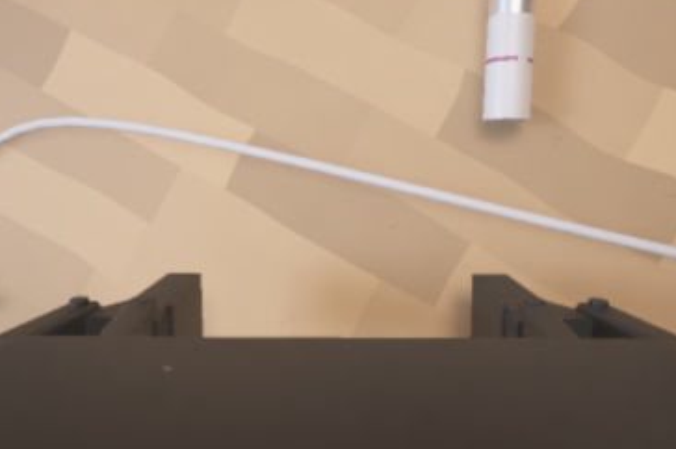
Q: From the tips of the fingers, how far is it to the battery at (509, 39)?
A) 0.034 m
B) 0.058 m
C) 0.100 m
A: C) 0.100 m
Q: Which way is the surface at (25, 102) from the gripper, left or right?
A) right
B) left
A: B) left
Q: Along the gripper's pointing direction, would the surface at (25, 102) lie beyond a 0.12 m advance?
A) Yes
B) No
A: B) No
